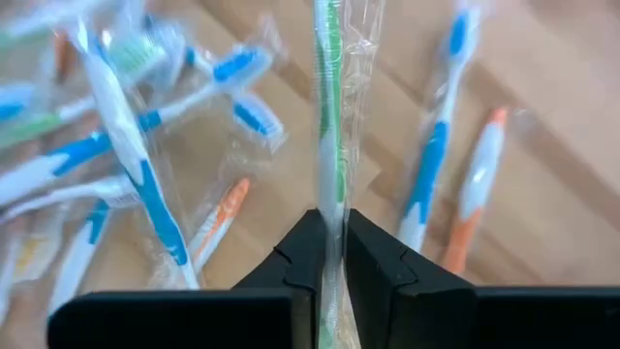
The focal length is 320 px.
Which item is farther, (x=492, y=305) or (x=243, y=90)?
(x=243, y=90)

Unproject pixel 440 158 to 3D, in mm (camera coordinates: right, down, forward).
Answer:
(77, -8, 183)

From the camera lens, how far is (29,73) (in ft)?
0.562

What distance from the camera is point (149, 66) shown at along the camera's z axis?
0.172 m

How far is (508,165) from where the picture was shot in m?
0.190

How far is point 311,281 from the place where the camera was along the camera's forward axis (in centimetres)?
6.1

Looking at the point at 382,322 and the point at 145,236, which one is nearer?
the point at 382,322

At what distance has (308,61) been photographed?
183 millimetres

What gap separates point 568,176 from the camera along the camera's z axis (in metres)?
0.192

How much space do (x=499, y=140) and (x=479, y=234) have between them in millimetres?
58

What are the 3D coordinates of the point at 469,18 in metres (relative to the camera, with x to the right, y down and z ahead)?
(0.090, -0.086, 0.174)

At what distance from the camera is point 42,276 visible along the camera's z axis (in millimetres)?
180

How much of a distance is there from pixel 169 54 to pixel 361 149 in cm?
12.1

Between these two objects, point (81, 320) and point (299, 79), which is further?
point (299, 79)

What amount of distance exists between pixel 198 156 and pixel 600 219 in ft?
0.814

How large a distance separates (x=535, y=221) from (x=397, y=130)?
0.103m

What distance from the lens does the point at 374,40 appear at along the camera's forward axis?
0.184 meters
